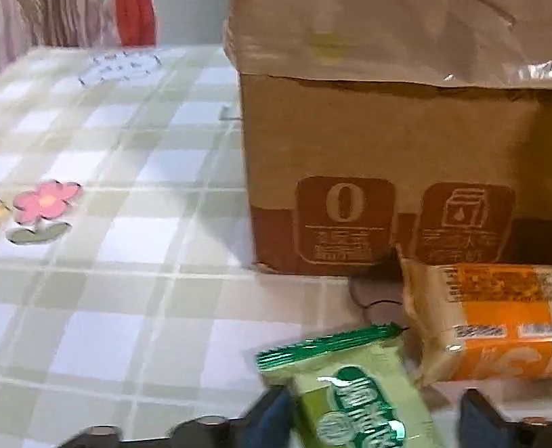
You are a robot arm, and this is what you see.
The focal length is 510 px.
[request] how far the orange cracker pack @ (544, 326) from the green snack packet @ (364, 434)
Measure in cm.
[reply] 7.1 centimeters.
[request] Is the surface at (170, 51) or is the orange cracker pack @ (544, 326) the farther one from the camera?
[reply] The surface at (170, 51).
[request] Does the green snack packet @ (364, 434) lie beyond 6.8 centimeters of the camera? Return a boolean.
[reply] True
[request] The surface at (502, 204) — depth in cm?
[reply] 17.2 centimeters.
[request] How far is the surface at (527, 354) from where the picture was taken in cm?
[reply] 14.6 centimeters.
